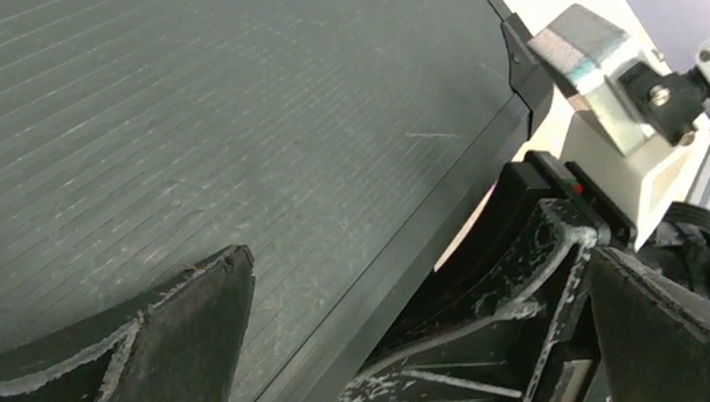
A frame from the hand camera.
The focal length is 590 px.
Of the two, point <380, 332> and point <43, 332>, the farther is point <380, 332>.
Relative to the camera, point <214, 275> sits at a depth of 13 cm.
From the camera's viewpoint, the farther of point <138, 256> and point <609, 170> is point <609, 170>.
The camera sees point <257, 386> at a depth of 14 cm.
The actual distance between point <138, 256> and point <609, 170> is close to 15 cm.
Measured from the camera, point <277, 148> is 17 cm away.
